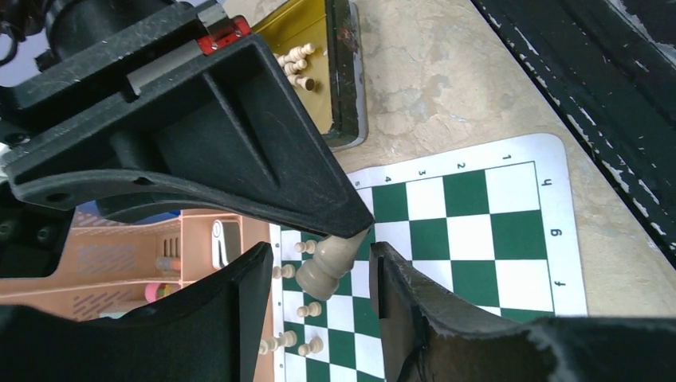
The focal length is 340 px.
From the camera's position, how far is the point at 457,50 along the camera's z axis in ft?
1.003

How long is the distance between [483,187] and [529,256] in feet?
0.209

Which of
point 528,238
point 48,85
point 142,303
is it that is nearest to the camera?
point 48,85

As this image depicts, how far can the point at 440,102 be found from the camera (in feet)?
1.027

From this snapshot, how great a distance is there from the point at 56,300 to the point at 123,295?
88 millimetres

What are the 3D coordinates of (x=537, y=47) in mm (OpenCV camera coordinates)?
(150, -113, 261)

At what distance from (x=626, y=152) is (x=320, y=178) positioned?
219 mm

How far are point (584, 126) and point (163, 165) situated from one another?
10.43 inches

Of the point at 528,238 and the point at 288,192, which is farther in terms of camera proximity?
the point at 528,238

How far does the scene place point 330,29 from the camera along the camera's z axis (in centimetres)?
33.8

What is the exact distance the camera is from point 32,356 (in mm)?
36

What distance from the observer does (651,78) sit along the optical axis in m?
0.216

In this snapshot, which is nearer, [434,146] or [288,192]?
[288,192]

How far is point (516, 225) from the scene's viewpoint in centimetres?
26.4

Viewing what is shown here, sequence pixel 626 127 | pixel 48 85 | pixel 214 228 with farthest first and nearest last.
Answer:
pixel 214 228 > pixel 626 127 > pixel 48 85

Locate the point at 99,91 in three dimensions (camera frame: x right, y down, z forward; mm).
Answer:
(-88, -37, 123)

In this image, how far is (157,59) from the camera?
0.407ft

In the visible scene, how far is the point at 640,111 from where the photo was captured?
0.219 m

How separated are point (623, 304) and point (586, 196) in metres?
0.074

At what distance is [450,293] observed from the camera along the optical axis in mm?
93

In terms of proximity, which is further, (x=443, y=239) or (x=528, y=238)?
(x=443, y=239)

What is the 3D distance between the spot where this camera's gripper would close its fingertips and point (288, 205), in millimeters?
34

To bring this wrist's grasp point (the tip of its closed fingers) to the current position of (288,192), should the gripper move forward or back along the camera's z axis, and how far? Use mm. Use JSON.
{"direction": "back", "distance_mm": 23}

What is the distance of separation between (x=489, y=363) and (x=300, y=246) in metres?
0.340

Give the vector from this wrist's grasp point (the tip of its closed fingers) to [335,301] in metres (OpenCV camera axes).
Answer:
(-0.001, 0.091, 0.224)

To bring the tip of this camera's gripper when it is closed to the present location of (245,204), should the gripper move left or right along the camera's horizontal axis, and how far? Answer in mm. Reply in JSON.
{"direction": "left", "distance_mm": 28}

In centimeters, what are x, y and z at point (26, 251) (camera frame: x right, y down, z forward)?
(-14.3, 2.6, 15.3)
